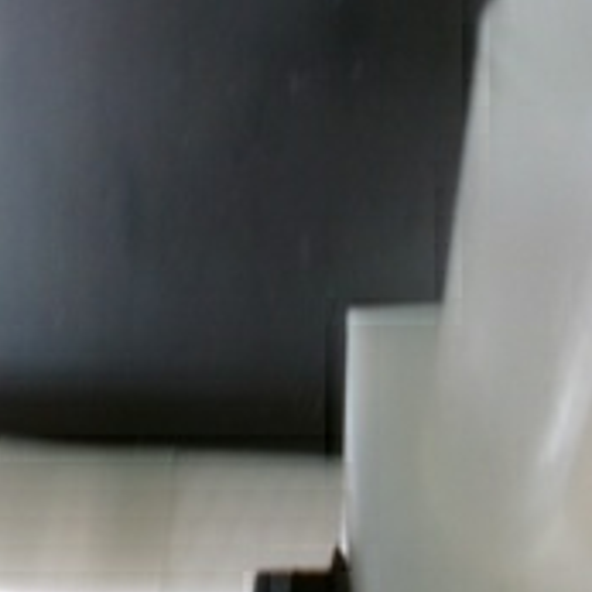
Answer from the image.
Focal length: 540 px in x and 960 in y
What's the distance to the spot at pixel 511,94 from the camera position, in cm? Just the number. 11.5
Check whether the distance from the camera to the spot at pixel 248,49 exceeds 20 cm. No
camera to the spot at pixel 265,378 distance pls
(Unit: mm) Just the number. 164
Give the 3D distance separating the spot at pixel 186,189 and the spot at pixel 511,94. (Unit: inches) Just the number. 3.1
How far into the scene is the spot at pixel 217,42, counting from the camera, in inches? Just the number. 5.1
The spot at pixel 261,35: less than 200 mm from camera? Yes
